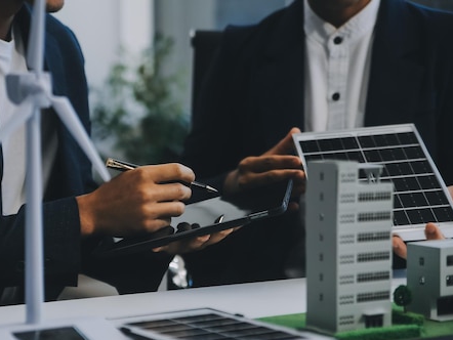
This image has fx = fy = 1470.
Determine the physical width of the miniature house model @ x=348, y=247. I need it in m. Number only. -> 0.08
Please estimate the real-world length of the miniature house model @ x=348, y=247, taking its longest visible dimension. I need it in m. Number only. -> 0.16
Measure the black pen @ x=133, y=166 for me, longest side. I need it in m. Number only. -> 0.14
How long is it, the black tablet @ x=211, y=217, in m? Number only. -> 0.23
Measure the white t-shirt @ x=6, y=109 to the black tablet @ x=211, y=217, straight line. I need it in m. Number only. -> 0.36
